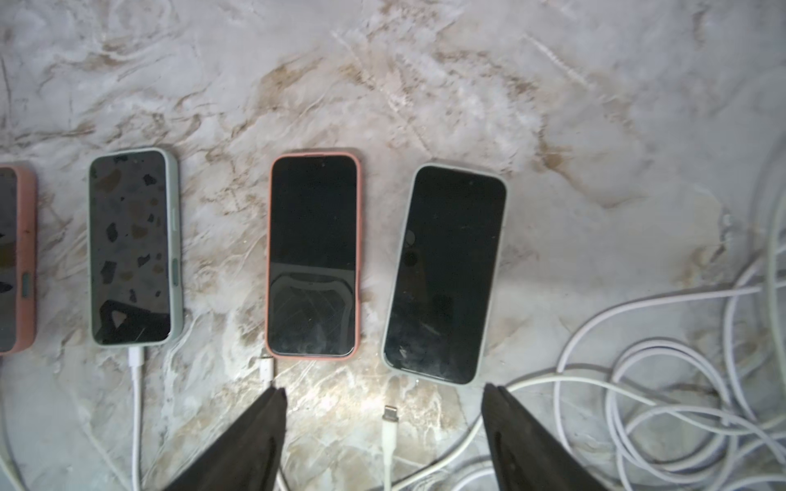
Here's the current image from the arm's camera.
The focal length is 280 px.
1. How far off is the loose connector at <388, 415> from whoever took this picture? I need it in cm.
20.7cm
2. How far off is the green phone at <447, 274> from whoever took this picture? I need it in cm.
20.4cm
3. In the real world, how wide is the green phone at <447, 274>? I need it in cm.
7.0cm
